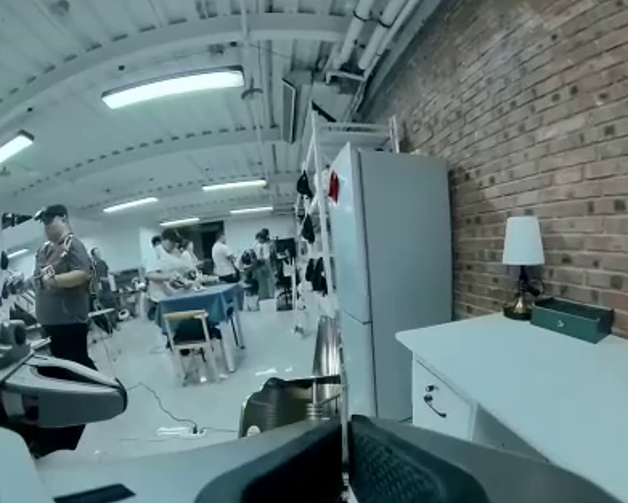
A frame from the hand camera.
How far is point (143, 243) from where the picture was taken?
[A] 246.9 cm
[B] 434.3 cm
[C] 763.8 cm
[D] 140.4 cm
[B] 434.3 cm
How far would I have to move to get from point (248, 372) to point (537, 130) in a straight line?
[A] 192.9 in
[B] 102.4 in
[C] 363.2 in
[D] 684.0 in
[B] 102.4 in
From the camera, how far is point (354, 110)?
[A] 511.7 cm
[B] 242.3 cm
[B] 242.3 cm
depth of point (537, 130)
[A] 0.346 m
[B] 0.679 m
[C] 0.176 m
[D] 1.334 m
[B] 0.679 m
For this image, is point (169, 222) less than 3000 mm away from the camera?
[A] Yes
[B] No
[B] No
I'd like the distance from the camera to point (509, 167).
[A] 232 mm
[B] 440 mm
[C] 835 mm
[C] 835 mm
